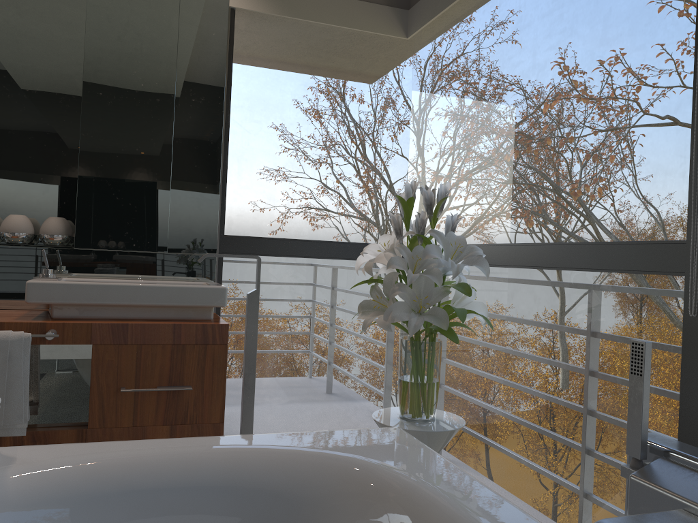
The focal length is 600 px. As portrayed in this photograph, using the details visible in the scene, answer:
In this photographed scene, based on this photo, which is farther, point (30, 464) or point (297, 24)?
point (297, 24)

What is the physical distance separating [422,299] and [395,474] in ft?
2.13

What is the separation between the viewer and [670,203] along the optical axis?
329cm

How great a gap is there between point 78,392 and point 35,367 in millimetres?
181

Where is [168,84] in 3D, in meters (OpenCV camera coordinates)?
(-0.83, -0.79, 2.79)

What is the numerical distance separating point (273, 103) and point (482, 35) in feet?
6.42

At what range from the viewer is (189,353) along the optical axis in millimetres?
2396

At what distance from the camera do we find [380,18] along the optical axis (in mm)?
3159

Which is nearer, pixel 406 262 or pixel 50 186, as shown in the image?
pixel 406 262

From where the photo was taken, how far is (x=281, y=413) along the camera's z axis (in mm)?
7764

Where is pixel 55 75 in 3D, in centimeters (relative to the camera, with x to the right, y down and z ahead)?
(-138, -85, 284)

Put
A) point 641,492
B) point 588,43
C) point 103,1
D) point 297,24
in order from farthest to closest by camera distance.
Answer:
point 297,24, point 588,43, point 103,1, point 641,492

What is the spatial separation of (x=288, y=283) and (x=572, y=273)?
582 centimetres

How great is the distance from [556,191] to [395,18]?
1021 cm

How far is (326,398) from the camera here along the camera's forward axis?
8.24 m

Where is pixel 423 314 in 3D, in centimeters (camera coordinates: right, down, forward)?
(24, 19, 190)

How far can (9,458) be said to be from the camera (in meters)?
1.36

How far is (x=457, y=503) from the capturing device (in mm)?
1230

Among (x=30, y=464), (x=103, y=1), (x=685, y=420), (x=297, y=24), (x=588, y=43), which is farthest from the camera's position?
(x=297, y=24)

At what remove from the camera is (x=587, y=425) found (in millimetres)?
5074

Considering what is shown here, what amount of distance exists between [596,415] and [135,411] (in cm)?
398

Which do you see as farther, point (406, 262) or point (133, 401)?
point (133, 401)

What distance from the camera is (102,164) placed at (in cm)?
270
